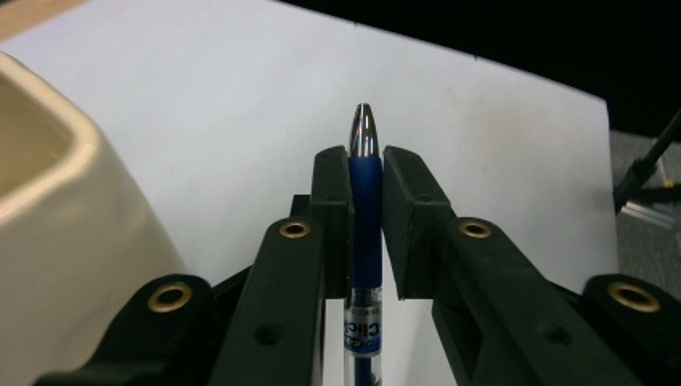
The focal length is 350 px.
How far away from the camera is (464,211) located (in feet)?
0.75

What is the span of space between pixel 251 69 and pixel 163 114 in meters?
0.08

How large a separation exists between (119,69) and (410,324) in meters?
0.30

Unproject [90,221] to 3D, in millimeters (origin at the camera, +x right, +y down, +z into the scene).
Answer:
(-72, 8, 100)

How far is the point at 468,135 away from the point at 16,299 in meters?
0.27

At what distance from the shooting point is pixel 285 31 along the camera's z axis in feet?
1.11

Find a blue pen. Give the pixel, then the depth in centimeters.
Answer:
(365, 211), 10.3 centimeters

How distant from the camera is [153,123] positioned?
254 millimetres

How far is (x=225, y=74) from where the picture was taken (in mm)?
292

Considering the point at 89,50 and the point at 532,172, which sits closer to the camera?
the point at 532,172

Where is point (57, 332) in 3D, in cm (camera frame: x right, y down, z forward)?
(-9.2, 4.5, 11.3)

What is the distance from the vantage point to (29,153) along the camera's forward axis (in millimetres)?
142

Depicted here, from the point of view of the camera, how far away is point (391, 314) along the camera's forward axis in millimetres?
182

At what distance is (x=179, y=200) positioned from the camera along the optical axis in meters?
0.21

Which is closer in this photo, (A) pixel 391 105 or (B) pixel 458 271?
(B) pixel 458 271

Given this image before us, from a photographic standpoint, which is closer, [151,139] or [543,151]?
[151,139]

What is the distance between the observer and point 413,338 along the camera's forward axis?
0.576 ft

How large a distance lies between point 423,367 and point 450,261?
0.391 feet
